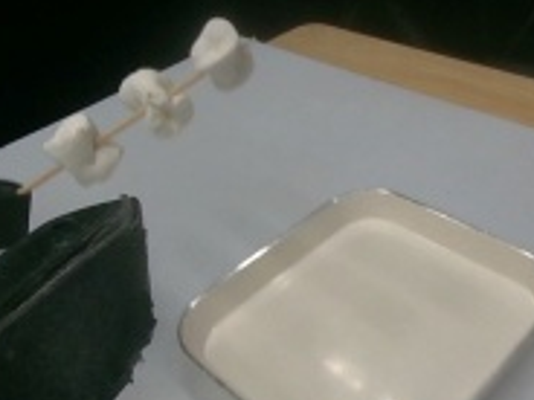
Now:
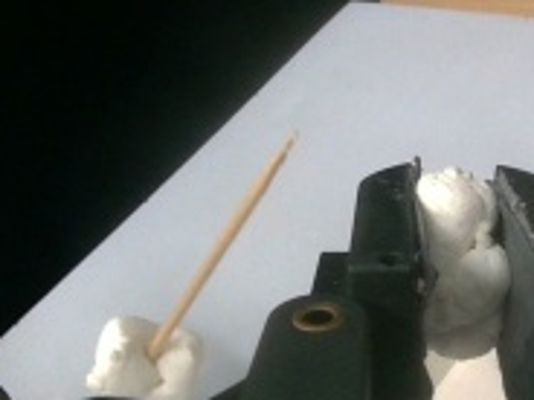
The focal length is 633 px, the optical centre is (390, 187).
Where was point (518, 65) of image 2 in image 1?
[360, 109]
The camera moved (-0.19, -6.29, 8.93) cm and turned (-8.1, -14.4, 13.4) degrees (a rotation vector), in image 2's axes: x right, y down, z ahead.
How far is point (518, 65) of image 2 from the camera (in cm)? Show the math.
Match in image 1: (360, 109)
Lens distortion: small
Corrected for the turn = (360, 109) rotated by (8.1, 14.4, -13.4) degrees = (492, 5)
Disparity in y = 5 − 65 = -60 px
Pixels from centre = 5 − 187 = -182 px
Depth = (focal length × move down − pixels from centre × move ahead) ÷ disparity = (633 × (-6.29) − (-182) × 8.93) ÷ (-60) = (-3981.57 − (-1625.26)) ÷ (-60) = -2356.31 ÷ (-60) = 39.3 cm
